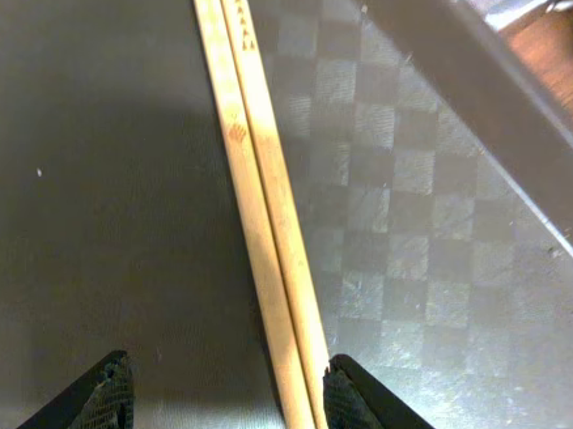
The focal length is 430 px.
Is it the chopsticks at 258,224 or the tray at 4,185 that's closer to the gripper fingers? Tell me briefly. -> Should be the chopsticks.
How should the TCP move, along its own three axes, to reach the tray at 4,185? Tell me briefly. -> It's 6.6 cm left, 2.7 cm up and 4.7 cm forward.
